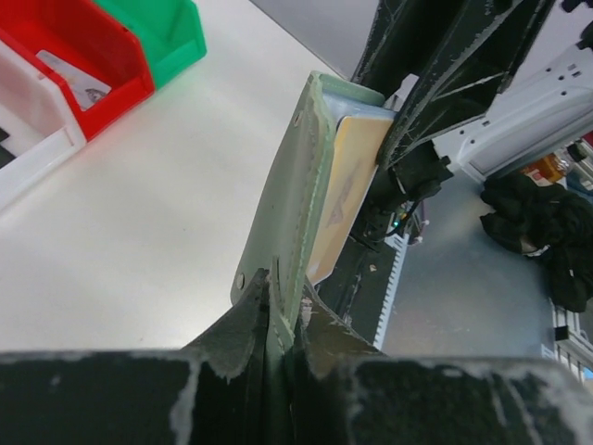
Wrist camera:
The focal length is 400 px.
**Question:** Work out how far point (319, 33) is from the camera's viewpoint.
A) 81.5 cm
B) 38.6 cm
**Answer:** A

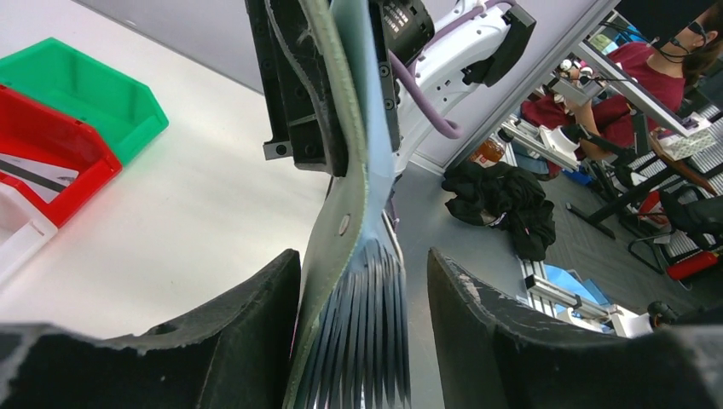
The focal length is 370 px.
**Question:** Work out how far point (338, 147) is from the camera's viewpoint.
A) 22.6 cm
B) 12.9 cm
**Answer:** B

